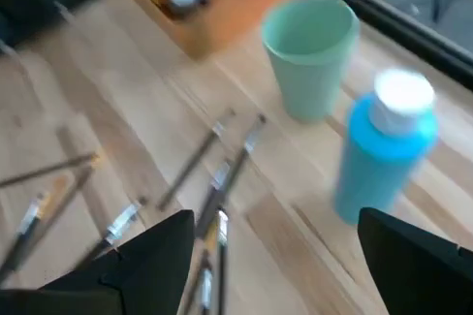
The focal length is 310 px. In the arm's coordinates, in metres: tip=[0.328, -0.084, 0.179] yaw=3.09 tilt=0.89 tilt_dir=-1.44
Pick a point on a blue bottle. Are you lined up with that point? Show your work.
Blue bottle: pixel (388, 157)
Spot straight below the gripper: (310, 292)
Error right in the picture ~ 0.054 m
Error up in the picture ~ 0.052 m
Picture right, in the arm's axes = (cos(yaw), sin(yaw)) = (cos(3.09), sin(3.09)) = (-0.999, 0.052)
Picture up, in the arm's axes = (-sin(yaw), cos(yaw)) = (-0.052, -0.999)
Move = error right * picture right + error up * picture up = 0.054 * (-0.999, 0.052) + 0.052 * (-0.052, -0.999) = (-0.057, -0.049) m
Target = tip + move = (0.328, -0.084) + (-0.057, -0.049) = (0.271, -0.133) m
Length of the move = sqrt((-0.057)**2 + (-0.049)**2) = 0.075 m
Lined up (within 0.02 m)? 0.075 >= 0.02, so no
